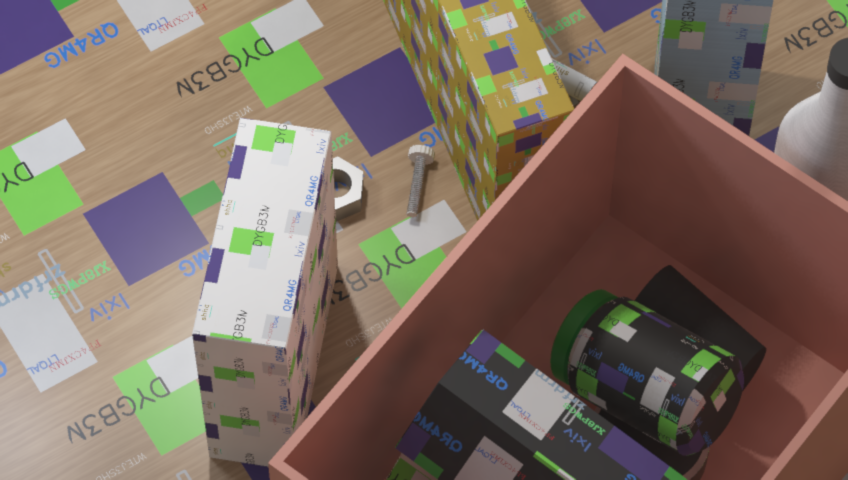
the spot at pixel (727,431) camera range (m) = 2.39
straight-line distance the jar located at (647,371) to the bolt located at (420,160) (m) = 0.29
d(the spot at pixel (508,401), the box located at (266,290)) (m) = 0.18
